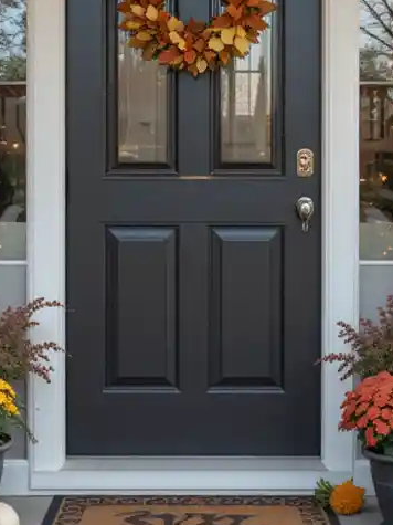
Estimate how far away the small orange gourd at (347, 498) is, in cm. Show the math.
Edges: (348, 480), (348, 516)
Physical span ≈ 11.7 cm
Apparent span = 516 - 480 = 36 px
Focal length ≈ 1250 px
Depth = focal length · physical span / apparent span = 1250 · 11.7 / 36 = 406.2 cm
